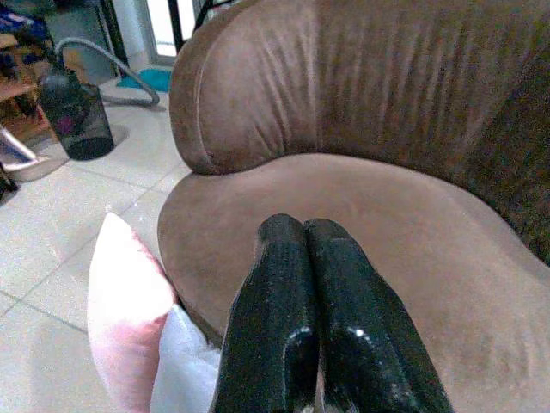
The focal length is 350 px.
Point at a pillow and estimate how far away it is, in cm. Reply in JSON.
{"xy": [131, 294], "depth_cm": 53.1}
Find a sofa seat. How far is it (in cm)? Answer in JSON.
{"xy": [473, 288], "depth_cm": 47.9}
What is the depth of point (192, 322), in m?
0.506
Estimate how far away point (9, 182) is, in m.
1.275
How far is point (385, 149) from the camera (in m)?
0.750
